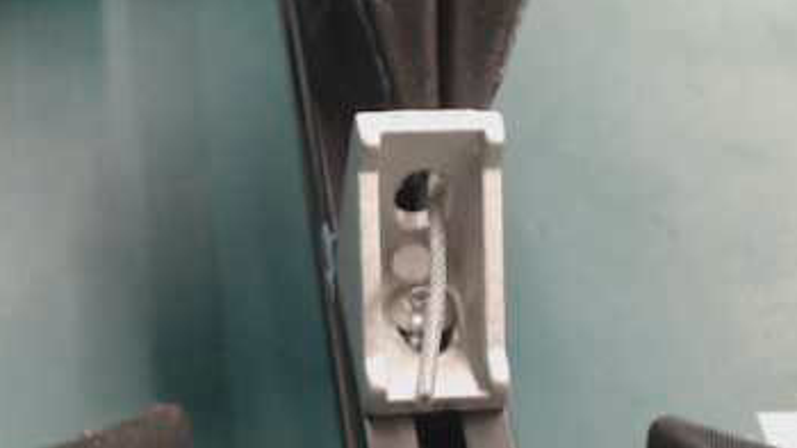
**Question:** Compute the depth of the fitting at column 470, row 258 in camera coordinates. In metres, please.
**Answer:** around 0.190 metres

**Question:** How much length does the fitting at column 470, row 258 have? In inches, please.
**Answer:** around 1.5 inches

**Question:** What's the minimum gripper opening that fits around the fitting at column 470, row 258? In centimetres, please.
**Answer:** around 2.2 centimetres

